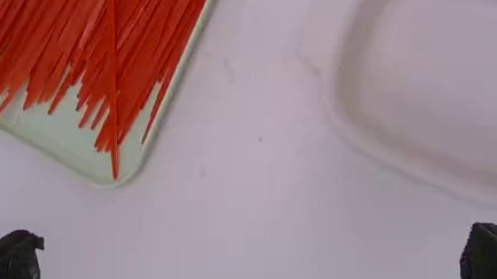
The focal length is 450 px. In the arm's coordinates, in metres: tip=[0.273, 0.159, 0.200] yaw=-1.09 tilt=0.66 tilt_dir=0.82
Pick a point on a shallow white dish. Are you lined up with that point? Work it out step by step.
Shallow white dish: at (470, 70)
Spot straight below the gripper: (339, 188)
Error right in the picture ≈ 0.092 m
Error up in the picture ≈ 0.078 m
Picture right, in the arm's axes = (cos(yaw), sin(yaw)) = (cos(-1.09), sin(-1.09)) = (0.462, -0.887)
Picture up, in the arm's axes = (-sin(yaw), cos(yaw)) = (0.887, 0.462)
Move = error right · picture right + error up · picture up = 0.092 · (0.462, -0.887) + 0.078 · (0.887, 0.462) = (0.112, -0.046) m
New position = tip + move = (0.273, 0.159) + (0.112, -0.046) = (0.385, 0.113) m
Length of the move = √(0.112² + (-0.046)²) = 0.121 m
Lined up (within 0.02 m)? 0.121 ≥ 0.02, so no
